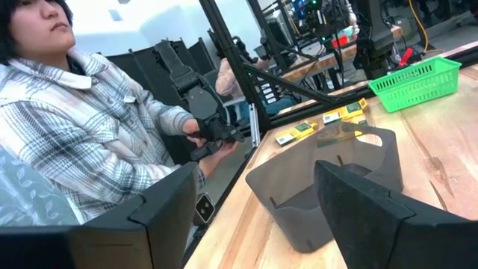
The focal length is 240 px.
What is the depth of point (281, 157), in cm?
40.8
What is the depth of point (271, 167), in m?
0.404
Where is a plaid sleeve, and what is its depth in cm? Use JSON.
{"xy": [42, 138], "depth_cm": 49.4}
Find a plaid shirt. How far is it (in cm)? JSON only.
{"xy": [84, 122], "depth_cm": 56.5}
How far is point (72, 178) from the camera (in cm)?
49.8
